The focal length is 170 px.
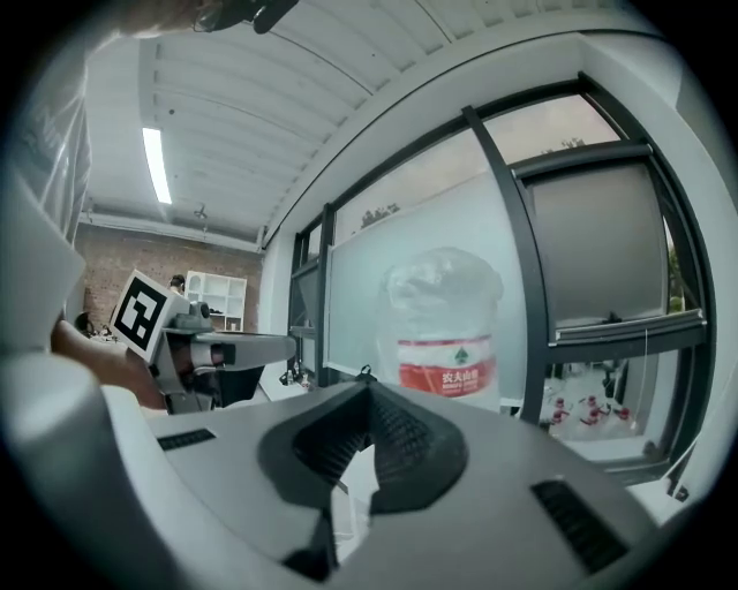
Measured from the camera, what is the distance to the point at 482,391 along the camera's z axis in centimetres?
25.2

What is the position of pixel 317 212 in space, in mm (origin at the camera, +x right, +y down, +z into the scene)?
(-699, -1110, 2095)

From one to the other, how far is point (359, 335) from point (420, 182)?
1.257 meters

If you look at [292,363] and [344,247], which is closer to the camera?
[344,247]

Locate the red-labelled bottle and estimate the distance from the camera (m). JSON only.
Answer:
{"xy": [444, 328], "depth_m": 0.266}

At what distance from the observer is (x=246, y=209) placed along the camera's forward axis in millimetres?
2185

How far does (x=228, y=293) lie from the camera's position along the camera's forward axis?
2.406 m

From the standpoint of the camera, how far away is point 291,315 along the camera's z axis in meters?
2.334

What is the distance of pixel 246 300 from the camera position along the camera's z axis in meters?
2.729

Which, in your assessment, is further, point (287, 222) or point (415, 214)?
point (287, 222)

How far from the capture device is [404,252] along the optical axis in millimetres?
1131

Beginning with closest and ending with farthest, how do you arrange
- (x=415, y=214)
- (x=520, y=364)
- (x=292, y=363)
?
(x=520, y=364)
(x=415, y=214)
(x=292, y=363)

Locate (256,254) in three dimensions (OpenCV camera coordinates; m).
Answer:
(-2.198, -0.829, 2.942)

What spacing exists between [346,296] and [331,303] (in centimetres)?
25.2

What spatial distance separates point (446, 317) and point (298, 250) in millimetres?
2685

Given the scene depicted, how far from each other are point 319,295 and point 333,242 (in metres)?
0.607

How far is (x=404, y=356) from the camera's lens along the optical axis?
0.293 meters

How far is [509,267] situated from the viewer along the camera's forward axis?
67.4 cm
